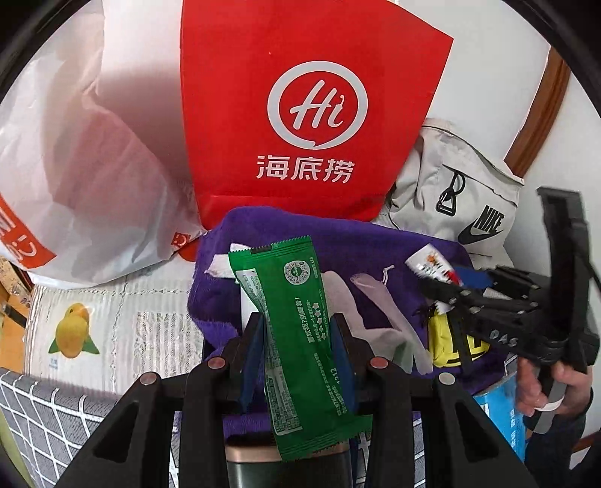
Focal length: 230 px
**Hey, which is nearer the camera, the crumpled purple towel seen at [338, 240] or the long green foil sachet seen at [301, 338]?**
the long green foil sachet

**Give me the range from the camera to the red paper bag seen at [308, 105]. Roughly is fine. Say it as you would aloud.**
sixteen centimetres

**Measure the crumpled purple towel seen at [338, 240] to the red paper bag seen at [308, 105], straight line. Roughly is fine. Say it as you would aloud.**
fifteen centimetres

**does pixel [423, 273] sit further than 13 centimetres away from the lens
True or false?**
true

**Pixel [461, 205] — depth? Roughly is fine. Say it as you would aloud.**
twenty-six centimetres

